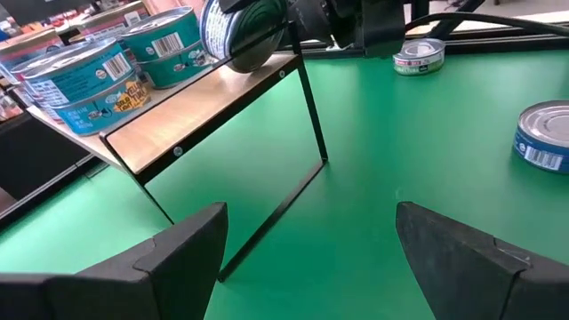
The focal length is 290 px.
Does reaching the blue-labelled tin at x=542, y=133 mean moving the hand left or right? The answer is right.
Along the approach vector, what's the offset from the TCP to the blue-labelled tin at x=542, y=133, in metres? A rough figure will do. Still 0.17 m.
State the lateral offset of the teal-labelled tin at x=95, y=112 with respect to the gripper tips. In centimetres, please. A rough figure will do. Probably 20 cm left.
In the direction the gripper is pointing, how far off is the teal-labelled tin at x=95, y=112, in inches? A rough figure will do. About 7 in.
